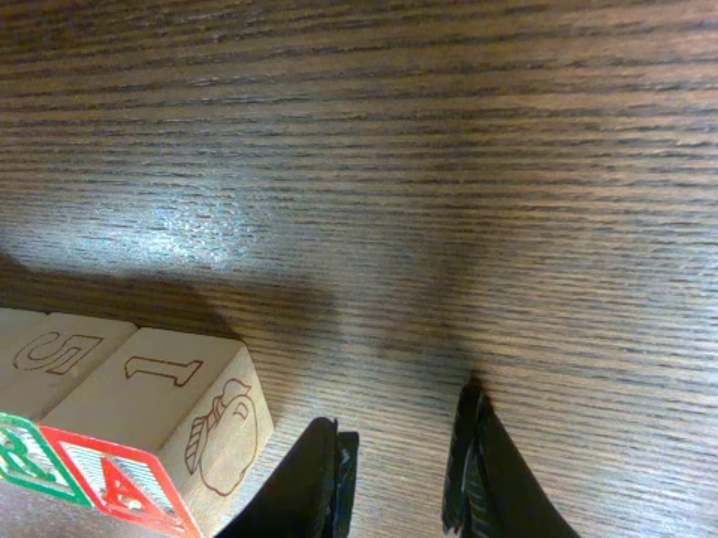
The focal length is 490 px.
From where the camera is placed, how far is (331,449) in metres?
0.077

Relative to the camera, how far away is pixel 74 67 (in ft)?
0.279

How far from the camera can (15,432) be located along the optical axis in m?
0.101

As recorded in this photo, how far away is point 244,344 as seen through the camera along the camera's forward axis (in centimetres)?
10.9

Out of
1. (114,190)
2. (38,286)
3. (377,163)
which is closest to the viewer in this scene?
(377,163)

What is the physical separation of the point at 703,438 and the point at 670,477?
1.2cm

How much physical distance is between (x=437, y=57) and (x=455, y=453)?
6.7 cm

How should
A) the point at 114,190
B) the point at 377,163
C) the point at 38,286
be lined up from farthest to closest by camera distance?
1. the point at 38,286
2. the point at 114,190
3. the point at 377,163

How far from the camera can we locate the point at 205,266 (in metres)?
0.101

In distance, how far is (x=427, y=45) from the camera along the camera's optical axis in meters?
0.063

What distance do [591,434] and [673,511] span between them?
0.97 inches

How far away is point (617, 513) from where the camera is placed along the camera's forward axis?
9.8 centimetres

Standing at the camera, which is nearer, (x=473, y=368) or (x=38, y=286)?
(x=473, y=368)

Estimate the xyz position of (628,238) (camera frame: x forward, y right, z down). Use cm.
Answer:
(6.8, 3.8, -0.4)

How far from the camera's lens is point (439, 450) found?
10.6 centimetres

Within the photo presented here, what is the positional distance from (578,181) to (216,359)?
7.8 centimetres

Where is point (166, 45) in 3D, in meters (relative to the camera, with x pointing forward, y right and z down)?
(0.077, -0.030, -0.035)

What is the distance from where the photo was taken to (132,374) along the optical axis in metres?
0.103

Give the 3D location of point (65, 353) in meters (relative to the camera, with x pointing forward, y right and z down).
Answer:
(0.112, -0.067, 0.019)

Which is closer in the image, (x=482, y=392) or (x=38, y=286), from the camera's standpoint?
(x=482, y=392)

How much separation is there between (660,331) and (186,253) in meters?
0.087

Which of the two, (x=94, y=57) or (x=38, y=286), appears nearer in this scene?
(x=94, y=57)
